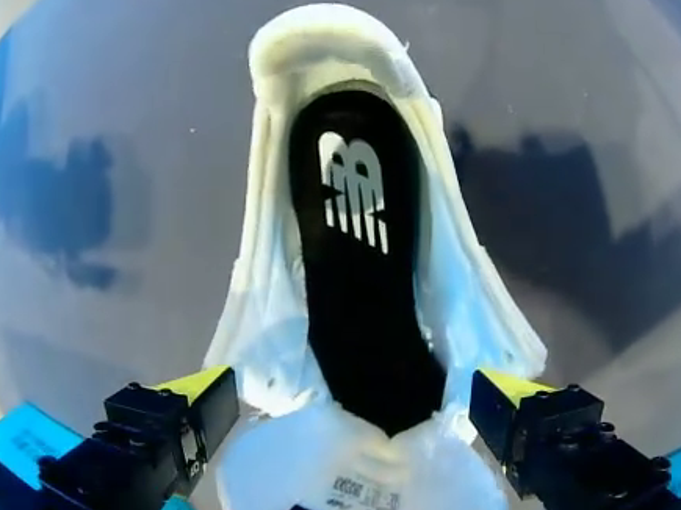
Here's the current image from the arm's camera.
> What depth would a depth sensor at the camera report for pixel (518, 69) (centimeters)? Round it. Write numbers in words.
Seventeen centimetres.
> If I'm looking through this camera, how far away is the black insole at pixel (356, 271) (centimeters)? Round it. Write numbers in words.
Sixteen centimetres.
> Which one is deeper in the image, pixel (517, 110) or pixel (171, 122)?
Pixel (171, 122).
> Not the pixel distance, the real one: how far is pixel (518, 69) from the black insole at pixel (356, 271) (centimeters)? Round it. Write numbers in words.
Seventeen centimetres.
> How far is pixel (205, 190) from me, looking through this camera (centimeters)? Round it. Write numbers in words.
Twenty-one centimetres.
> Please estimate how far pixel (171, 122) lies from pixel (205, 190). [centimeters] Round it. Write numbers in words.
Six centimetres.
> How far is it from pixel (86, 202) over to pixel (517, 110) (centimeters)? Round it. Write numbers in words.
Thirty-five centimetres.
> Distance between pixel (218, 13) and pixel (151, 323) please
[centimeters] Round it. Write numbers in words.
Twenty-five centimetres.
